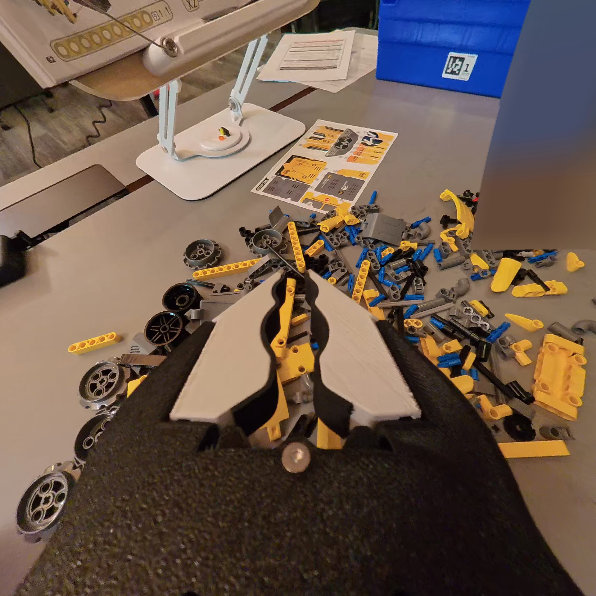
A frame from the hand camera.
the spot at pixel (304, 530) z-depth (millimeters): 42
the thin black axle at (282, 258) z-depth (millimeters): 236
the white stand at (193, 174) z-depth (millimeters): 342
the spot at pixel (388, 188) z-depth (millimeters): 302
